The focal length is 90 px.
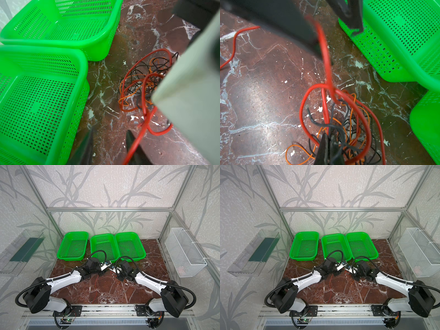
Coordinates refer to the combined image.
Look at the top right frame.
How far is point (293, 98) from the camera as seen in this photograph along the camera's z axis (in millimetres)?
177

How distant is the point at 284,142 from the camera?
159mm

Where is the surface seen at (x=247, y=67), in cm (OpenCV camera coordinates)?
(-15.7, -2.7, 17.6)

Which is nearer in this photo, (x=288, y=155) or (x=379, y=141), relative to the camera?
(x=288, y=155)

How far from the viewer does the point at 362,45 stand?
0.190 m

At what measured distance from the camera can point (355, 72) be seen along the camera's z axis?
210mm

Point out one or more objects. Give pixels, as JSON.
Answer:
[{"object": "cables", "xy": [343, 129]}]

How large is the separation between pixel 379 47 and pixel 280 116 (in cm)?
20.2

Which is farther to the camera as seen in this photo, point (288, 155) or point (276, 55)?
point (276, 55)

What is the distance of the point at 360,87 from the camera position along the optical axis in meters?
0.205

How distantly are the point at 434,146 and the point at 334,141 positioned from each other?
0.183 metres

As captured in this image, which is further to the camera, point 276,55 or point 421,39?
point 421,39

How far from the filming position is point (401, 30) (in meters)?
0.251

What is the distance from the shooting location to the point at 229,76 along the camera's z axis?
16.7 cm

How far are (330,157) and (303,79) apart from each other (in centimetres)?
14.4

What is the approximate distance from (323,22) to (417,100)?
0.275 metres

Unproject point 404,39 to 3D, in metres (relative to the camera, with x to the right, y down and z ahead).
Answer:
(0.193, -0.104, 0.251)

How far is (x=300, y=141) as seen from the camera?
0.164m
